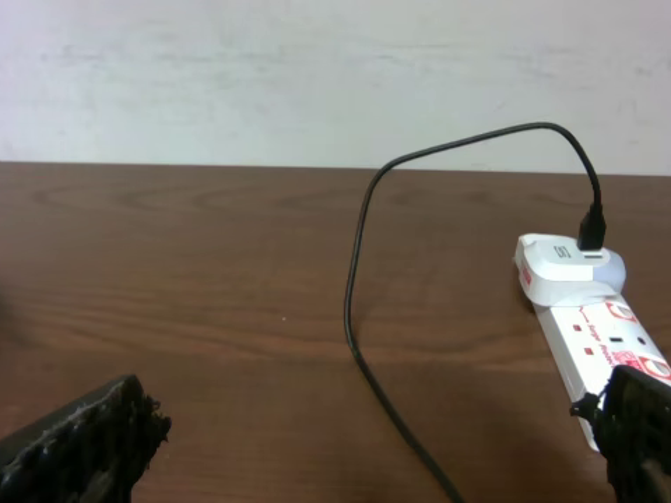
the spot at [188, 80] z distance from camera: 583mm
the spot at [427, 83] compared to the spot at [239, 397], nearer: The spot at [239, 397]
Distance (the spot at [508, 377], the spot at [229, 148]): 475mm
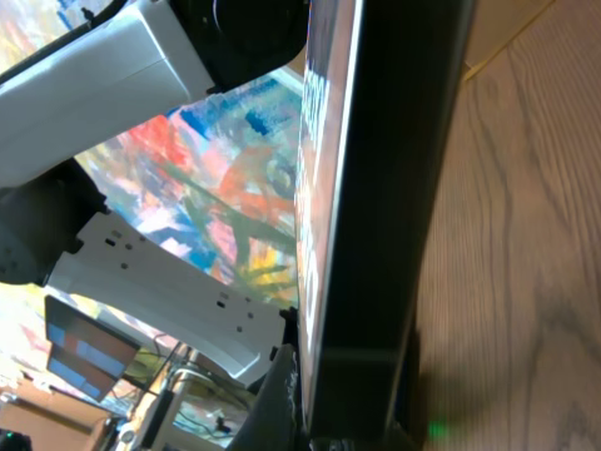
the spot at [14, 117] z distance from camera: 245mm
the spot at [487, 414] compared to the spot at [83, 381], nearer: The spot at [487, 414]
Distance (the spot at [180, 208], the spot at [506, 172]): 946mm
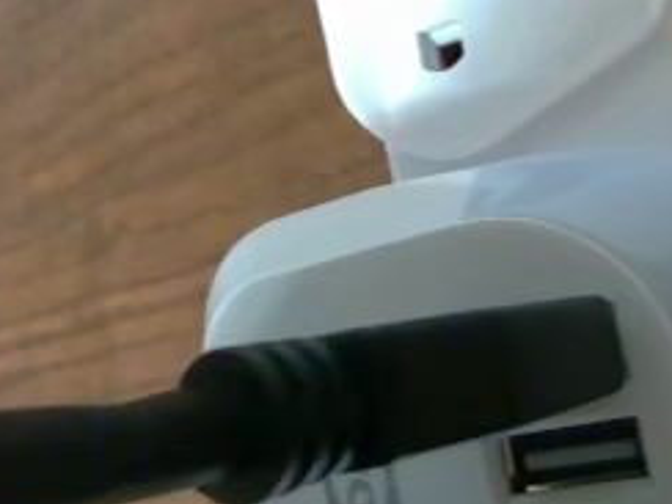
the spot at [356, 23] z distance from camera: 119mm
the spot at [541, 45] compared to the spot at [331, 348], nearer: The spot at [331, 348]
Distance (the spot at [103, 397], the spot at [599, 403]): 137mm
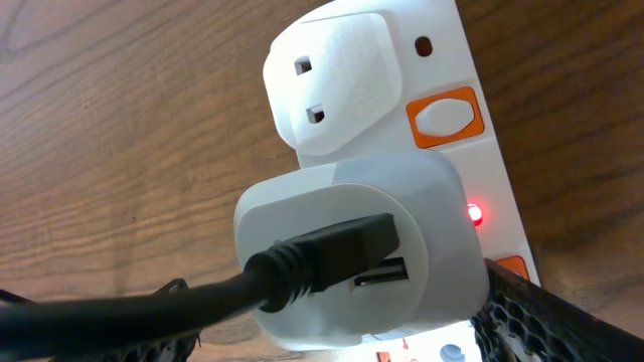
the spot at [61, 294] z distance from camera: 237mm
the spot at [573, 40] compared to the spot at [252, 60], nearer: The spot at [573, 40]
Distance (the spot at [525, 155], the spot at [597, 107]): 25mm
